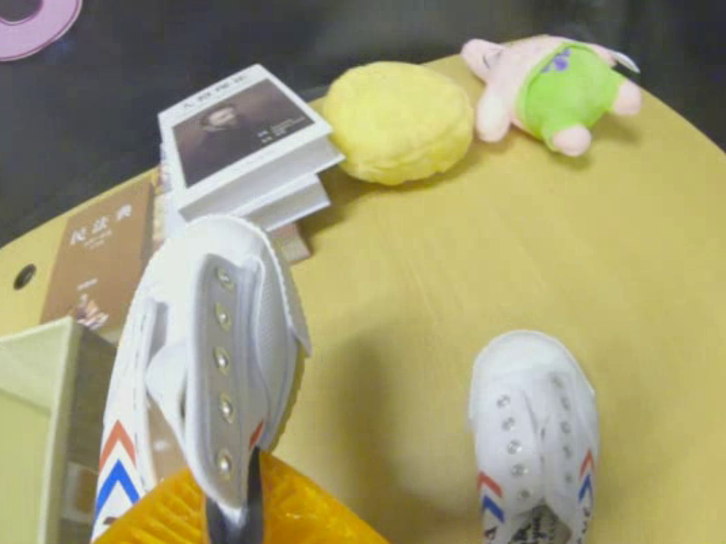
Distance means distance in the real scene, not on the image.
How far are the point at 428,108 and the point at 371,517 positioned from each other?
41.1 centimetres

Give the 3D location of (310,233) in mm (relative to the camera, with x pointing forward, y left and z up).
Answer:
(463, 54, 46)

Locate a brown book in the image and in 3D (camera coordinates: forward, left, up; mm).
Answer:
[99,257], at (481, 324, 23)

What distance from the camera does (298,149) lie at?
0.389 metres

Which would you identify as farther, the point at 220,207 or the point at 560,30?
the point at 560,30

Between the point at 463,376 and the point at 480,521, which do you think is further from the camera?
the point at 463,376

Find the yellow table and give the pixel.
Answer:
[650,298]

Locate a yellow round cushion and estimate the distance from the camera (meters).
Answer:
[398,122], 0.411 meters

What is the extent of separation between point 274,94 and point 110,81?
37.2 cm

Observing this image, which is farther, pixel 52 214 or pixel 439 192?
pixel 52 214

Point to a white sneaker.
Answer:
(209, 351)

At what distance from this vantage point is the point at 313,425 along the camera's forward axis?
33.9 centimetres

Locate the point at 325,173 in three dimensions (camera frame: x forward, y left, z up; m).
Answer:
(0.507, 0.039, 0.131)

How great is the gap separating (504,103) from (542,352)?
1.048ft

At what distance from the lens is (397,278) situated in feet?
1.346

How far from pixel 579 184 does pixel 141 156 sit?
2.401ft

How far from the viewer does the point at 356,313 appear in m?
0.399

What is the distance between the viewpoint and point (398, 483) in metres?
0.295

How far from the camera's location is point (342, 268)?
43.0 centimetres

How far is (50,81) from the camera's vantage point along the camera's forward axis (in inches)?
22.25

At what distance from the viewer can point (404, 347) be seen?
368 mm
